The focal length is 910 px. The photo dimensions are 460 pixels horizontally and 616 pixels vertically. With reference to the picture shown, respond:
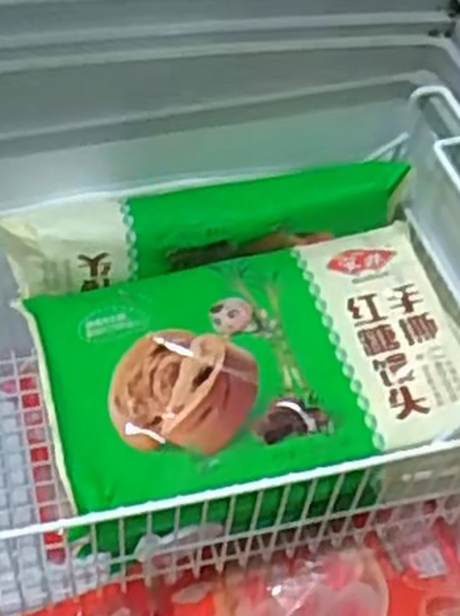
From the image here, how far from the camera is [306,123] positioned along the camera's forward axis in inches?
29.47

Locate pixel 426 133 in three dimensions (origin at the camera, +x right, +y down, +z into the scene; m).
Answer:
(0.156, -0.140, 0.749)

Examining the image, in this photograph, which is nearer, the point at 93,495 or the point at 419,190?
the point at 93,495

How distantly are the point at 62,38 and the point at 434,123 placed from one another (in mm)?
298

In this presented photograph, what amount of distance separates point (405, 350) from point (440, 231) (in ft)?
0.38

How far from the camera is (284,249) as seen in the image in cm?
75.9

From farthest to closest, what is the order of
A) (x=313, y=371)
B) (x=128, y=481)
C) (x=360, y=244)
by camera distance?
(x=360, y=244)
(x=313, y=371)
(x=128, y=481)

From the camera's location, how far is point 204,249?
0.74m

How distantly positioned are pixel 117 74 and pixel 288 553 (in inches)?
16.32

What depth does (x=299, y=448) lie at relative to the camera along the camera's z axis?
0.65 meters

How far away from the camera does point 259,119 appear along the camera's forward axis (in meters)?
0.74

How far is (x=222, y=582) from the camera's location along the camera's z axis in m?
0.77

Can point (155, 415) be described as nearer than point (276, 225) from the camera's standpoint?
Yes

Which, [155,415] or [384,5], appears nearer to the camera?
[155,415]

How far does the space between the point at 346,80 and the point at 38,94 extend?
0.805 ft

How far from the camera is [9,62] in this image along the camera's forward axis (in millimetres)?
649

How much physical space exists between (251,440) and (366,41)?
327mm

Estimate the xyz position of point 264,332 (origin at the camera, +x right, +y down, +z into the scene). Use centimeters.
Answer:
(2.6, 1.9, 70.9)

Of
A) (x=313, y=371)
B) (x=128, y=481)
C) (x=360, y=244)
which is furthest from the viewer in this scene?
(x=360, y=244)

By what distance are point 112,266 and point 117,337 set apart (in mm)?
68

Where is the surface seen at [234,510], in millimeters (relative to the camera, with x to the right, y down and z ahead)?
(3, 155, 698)

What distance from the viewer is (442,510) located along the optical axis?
78.0 cm

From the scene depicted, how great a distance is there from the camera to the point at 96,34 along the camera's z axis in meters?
0.66
